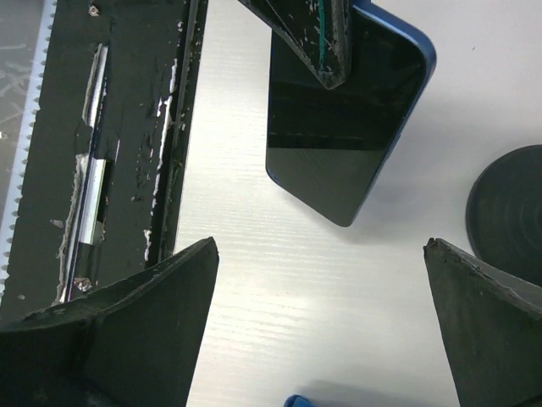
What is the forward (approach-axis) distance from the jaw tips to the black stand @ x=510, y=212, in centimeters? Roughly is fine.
8cm
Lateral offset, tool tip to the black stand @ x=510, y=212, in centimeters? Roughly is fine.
right 13cm
